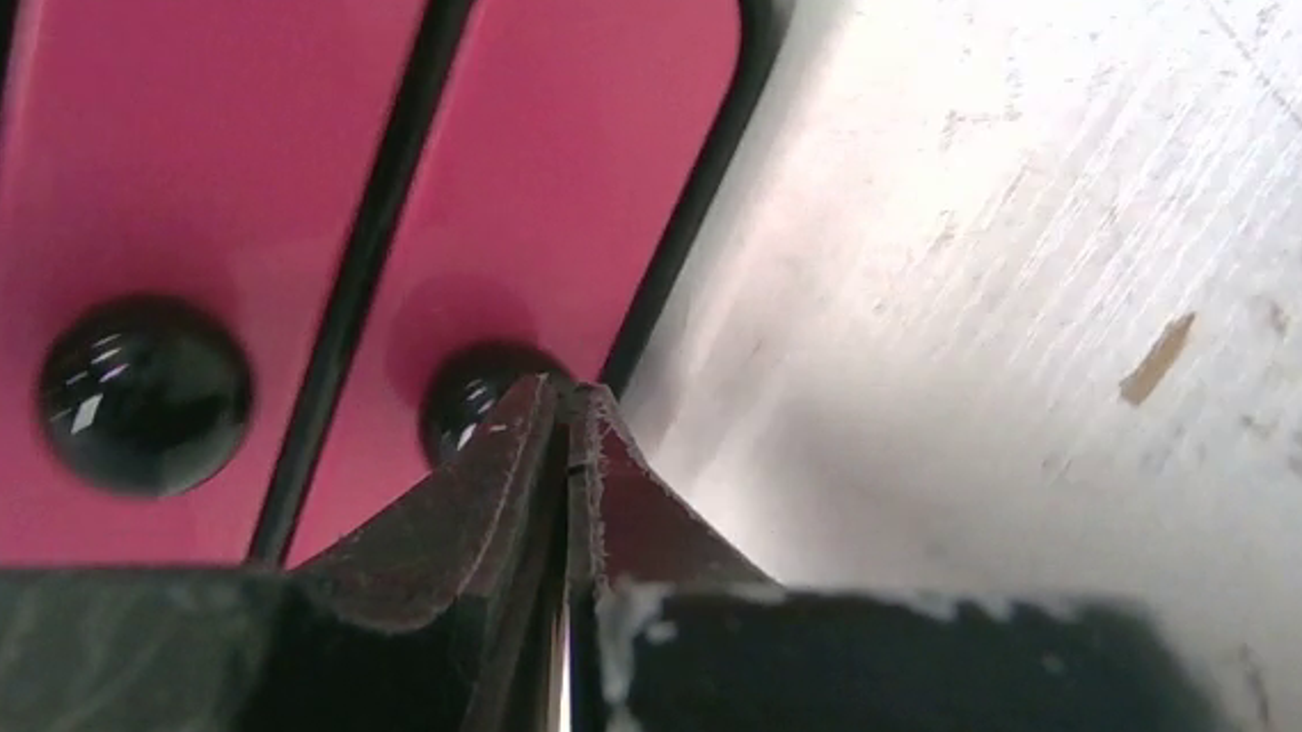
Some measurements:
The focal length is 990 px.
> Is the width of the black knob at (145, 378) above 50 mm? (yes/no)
No.
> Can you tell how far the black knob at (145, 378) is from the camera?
139 mm.
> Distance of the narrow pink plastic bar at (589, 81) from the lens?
165 mm.
